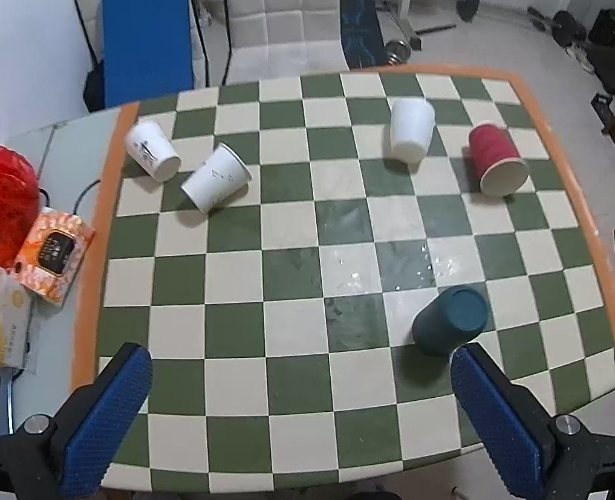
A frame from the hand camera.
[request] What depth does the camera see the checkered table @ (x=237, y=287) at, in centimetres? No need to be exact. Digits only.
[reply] 50
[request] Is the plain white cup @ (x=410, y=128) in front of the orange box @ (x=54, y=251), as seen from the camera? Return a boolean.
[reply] false
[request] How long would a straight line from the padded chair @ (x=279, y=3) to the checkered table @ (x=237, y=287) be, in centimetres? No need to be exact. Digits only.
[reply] 106
